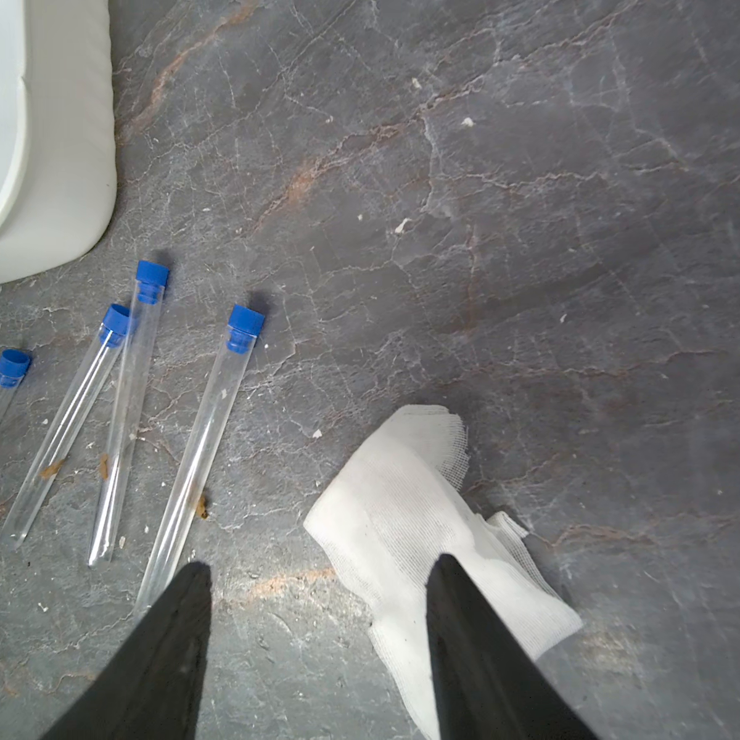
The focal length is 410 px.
Tell me whether the white gauze cloth seen at <398, 488> is left or right of the end effector. Right
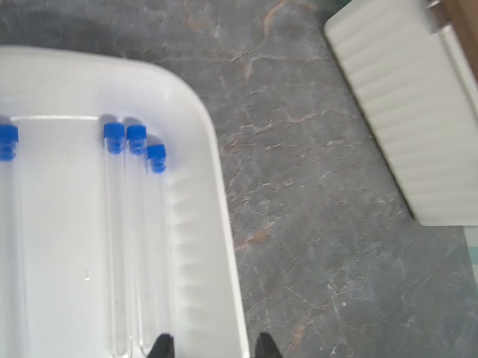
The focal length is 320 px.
Tell me whether the white tray seen at <65, 80> is left or right of the end effector. Left
